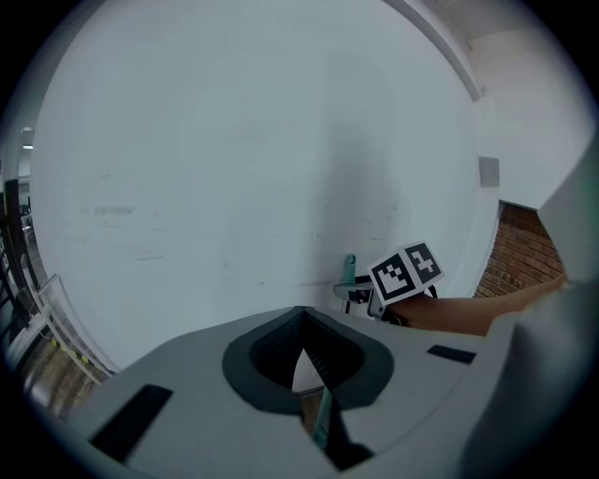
Input: how much deeper in the frame is pixel (328, 219) than pixel (314, 149)
In mm, please.
Output: 51mm
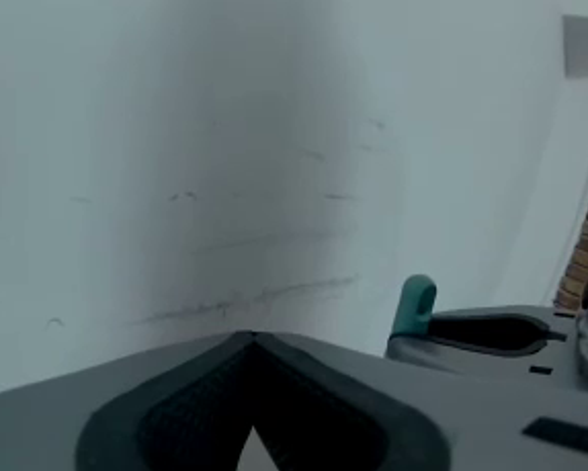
Input: how much deeper in the frame is pixel (412, 109) than pixel (13, 365)
In mm, please.
Output: 164mm
